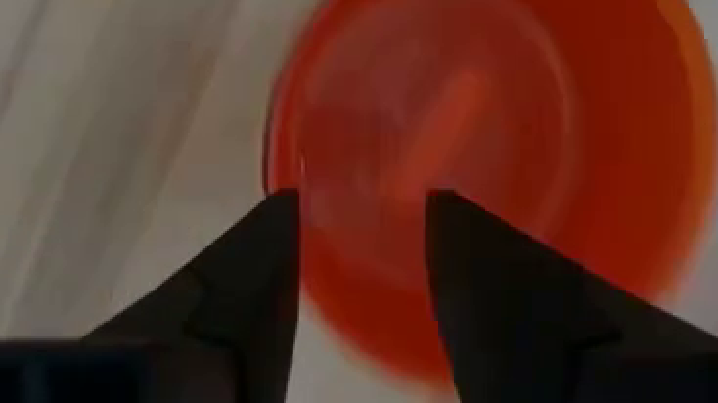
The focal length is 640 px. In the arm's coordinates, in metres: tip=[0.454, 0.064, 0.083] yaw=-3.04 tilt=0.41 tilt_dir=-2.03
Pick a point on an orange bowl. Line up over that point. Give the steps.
Orange bowl: at (497, 73)
Going straight down, the gripper lands at: (286, 177)
Gap right in the image ≈ 0.061 m
Gap up in the image ≈ 0.032 m
Image right, in the arm's axes = (cos(yaw), sin(yaw)) = (cos(-3.04), sin(-3.04)) = (-0.995, -0.101)
Image up, in the arm's axes = (-sin(yaw), cos(yaw)) = (0.101, -0.995)
Move = gap right · image right + gap up · image up = 0.061 · (-0.995, -0.101) + 0.032 · (0.101, -0.995) = (-0.057, -0.038) m
New position = tip + move = (0.454, 0.064) + (-0.057, -0.038) = (0.397, 0.026) m
Length of the move = √((-0.057)² + (-0.038)²) = 0.069 m
Lined up to begin with (within 0.02 m)? 0.069 ≥ 0.02, so no
